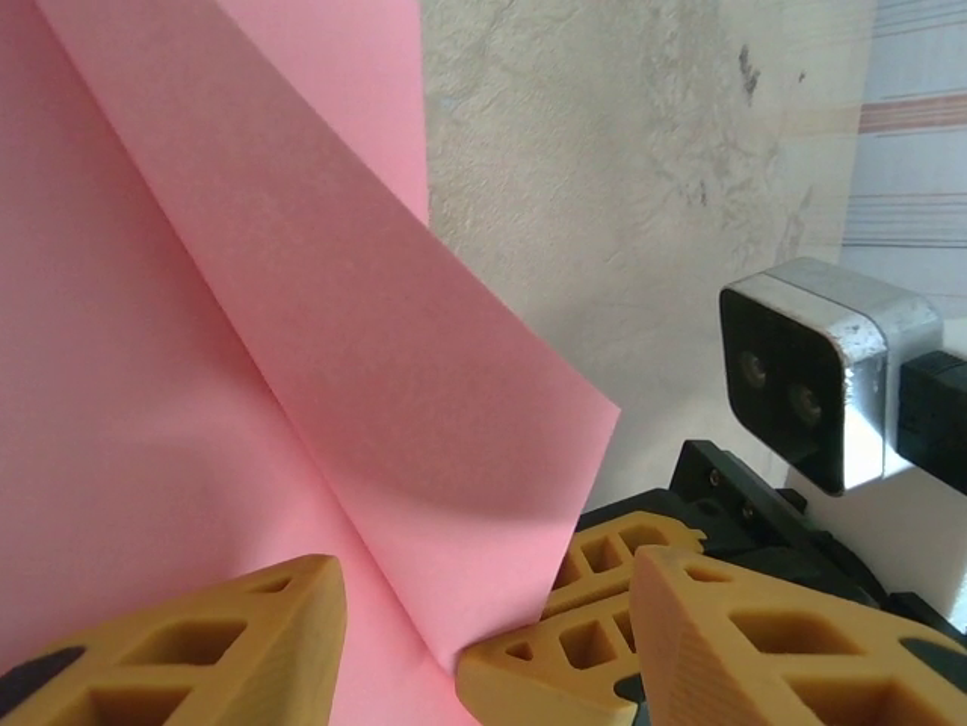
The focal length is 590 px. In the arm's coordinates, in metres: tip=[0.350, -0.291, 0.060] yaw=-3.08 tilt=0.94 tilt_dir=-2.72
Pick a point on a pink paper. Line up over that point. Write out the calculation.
Pink paper: at (451, 518)
Going straight down, the gripper lands at: (392, 537)
Gap right in the image: about 0.005 m
Gap up in the image: about 0.005 m
Image right, in the arm's axes = (cos(yaw), sin(yaw)) = (cos(-3.08), sin(-3.08)) = (-0.998, -0.062)
Image up, in the arm's axes = (-sin(yaw), cos(yaw)) = (0.062, -0.998)
Move = gap right * image right + gap up * image up = 0.005 * (-0.998, -0.062) + 0.005 * (0.062, -0.998) = (-0.005, -0.005) m
Goal = tip + move = (0.350, -0.291) + (-0.005, -0.005) = (0.345, -0.296) m
Length of the move = sqrt((-0.005)^2 + (-0.005)^2) = 0.007 m
Lined up to begin with (within 0.02 m)? 0.007 < 0.02, so yes
